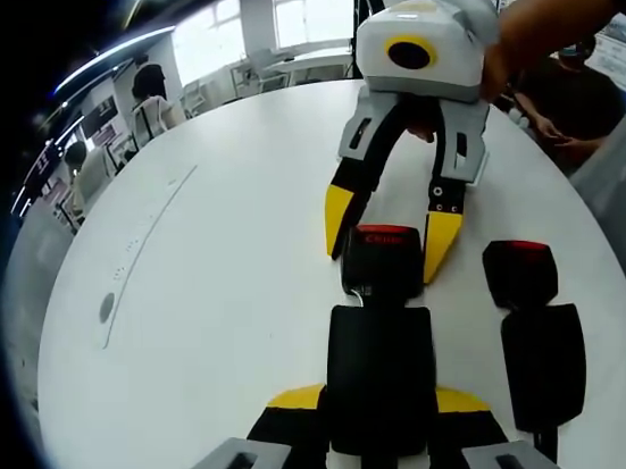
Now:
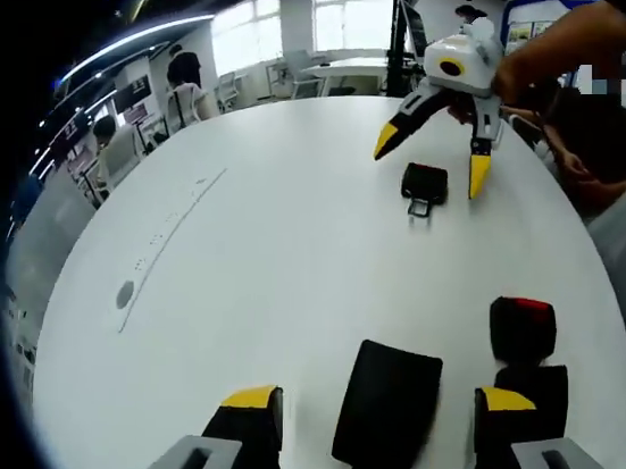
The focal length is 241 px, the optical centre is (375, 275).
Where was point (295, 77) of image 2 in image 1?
[260, 76]
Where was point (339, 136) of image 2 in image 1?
[306, 119]
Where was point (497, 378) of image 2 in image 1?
[502, 326]
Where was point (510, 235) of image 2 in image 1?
[491, 188]
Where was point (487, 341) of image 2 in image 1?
[486, 290]
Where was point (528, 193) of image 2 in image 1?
[504, 151]
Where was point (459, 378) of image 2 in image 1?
[461, 333]
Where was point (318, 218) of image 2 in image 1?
[291, 193]
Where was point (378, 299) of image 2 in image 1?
hidden
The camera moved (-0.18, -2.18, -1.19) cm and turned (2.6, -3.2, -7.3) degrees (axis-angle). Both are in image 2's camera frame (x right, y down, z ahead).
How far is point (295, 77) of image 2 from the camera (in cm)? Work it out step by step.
In image 1: (260, 76)
Lens distortion: too large to triangulate
Estimated depth ≈ 141.5 cm
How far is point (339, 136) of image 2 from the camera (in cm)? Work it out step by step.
In image 1: (306, 119)
Lens distortion: too large to triangulate
Estimated depth ≈ 35.7 cm
